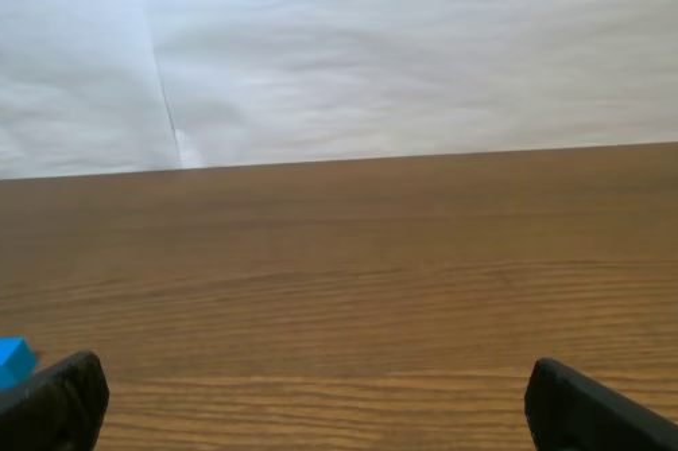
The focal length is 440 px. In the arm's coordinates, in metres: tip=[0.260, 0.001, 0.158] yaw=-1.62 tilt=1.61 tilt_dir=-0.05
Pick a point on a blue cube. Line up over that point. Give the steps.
Blue cube: pixel (2, 364)
Where the gripper would land: below the picture
Error right in the picture ≈ -0.244 m
Error up in the picture ≈ 0.132 m
Picture right, in the arm's axes = (cos(yaw), sin(yaw)) = (cos(-1.62), sin(-1.62)) = (-0.049, -0.999)
Picture up, in the arm's axes = (-sin(yaw), cos(yaw)) = (0.999, -0.049)
Move = error right × picture right + error up × picture up = -0.244 × (-0.049, -0.999) + 0.132 × (0.999, -0.049) = (0.144, 0.237) m
New position = tip + move = (0.260, 0.001) + (0.144, 0.237) = (0.404, 0.238) m
Length of the move = √(0.144² + 0.237²) = 0.277 m
Lined up to begin with (within 0.02 m)? 0.277 ≥ 0.02, so no
